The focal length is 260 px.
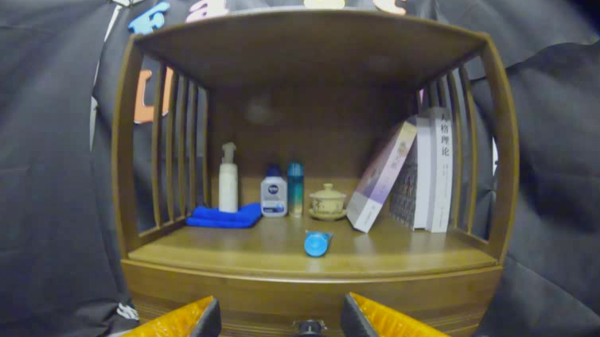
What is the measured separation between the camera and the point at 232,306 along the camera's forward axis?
26.0 centimetres

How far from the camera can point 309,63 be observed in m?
0.476

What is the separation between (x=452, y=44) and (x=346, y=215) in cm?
47.7

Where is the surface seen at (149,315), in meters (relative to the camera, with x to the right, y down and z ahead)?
(-0.220, 0.242, 0.264)

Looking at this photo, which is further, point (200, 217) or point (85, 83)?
point (85, 83)

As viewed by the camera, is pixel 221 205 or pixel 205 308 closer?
pixel 205 308

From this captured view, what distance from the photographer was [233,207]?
0.574 meters

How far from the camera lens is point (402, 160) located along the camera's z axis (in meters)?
0.441

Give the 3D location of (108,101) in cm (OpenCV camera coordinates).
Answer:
(-90.1, -41.5, 93.7)

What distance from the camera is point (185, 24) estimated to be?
0.293 meters

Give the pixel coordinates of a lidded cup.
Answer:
[328,202]

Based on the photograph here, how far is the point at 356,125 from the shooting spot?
0.614 meters

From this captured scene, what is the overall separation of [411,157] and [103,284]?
142.4 cm

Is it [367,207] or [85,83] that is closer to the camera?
[367,207]

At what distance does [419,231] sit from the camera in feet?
1.418

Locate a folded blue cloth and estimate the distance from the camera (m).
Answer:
(224, 216), 0.484 m

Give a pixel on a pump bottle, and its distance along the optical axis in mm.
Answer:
(228, 178), 580 mm

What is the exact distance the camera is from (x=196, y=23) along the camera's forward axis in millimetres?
295

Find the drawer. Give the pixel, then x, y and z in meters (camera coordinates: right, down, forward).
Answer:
[309, 311], at (0.015, 0.190, 0.255)

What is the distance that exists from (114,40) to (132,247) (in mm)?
1426

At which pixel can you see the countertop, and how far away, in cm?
(242, 253), 33.6 cm

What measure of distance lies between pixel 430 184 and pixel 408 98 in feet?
0.973
